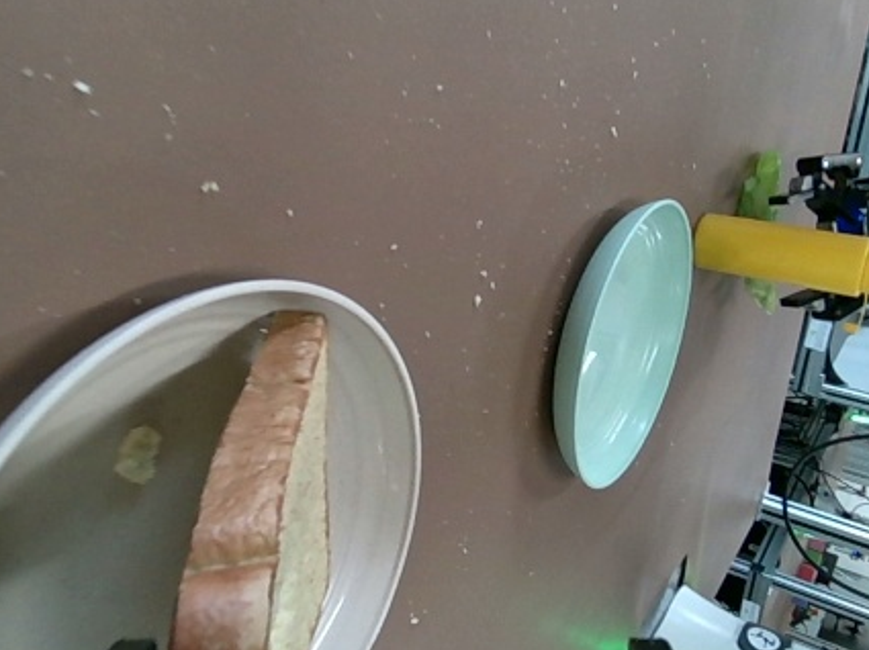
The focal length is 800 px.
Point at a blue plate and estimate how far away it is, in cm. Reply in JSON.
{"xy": [624, 328], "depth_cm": 56.7}
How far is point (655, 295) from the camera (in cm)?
58.9
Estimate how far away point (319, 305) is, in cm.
25.9
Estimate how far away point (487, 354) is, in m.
0.41
